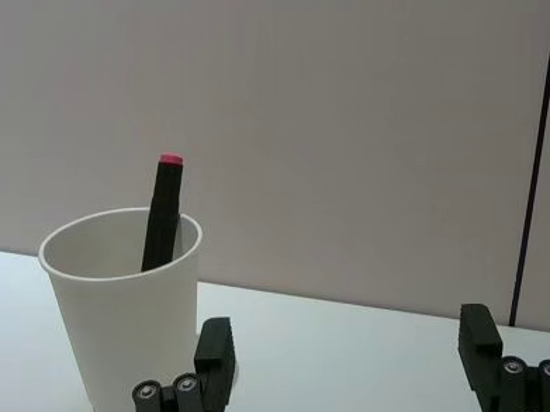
Would you say pixel x=256, y=357 sits under 260 millimeters away from the camera? Return JSON.
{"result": false}

Would you say pixel x=3, y=287 sits under 900 millimeters away from the camera? Return JSON.
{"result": true}

Would you say pixel x=272, y=186 sits under 200 millimeters away from the camera? Return JSON.
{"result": false}

Would you say pixel x=255, y=169 sits under 1000 millimeters away from the camera? Return JSON.
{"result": true}

Would you say pixel x=253, y=107 sits under 300 millimeters away from the camera? Return JSON.
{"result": false}

